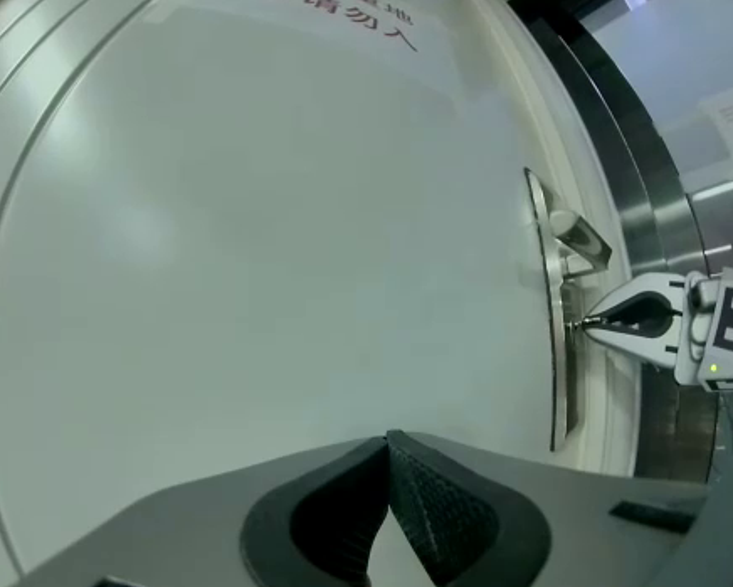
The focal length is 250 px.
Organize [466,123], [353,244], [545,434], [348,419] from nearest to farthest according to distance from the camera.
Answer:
[348,419]
[353,244]
[545,434]
[466,123]

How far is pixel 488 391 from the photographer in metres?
0.17

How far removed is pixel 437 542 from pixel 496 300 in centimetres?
17.4

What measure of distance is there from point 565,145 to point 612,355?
0.32 m

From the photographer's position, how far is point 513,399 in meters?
0.18

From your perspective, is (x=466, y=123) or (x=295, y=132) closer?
(x=295, y=132)

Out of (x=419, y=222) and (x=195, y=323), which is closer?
(x=195, y=323)

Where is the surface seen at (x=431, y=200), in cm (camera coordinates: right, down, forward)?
(4.7, -6.9, 17.9)

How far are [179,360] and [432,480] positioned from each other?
0.11 metres

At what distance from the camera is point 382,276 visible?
148mm

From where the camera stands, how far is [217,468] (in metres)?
0.09

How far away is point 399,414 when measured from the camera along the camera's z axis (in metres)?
0.14

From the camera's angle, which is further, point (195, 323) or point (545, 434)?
point (545, 434)

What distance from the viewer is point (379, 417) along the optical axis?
0.13 meters

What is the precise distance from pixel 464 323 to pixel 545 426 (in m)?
0.16

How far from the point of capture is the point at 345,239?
0.14m

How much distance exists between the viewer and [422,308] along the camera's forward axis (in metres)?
0.16

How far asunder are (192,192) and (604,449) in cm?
46.1

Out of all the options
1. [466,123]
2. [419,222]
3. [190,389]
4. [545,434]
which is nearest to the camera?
[190,389]

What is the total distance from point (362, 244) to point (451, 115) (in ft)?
0.62

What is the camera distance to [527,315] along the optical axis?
20.7 cm

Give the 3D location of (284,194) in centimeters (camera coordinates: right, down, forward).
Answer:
(-4.4, -5.4, 13.2)

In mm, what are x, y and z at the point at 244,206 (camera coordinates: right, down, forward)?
(-62, -45, 121)
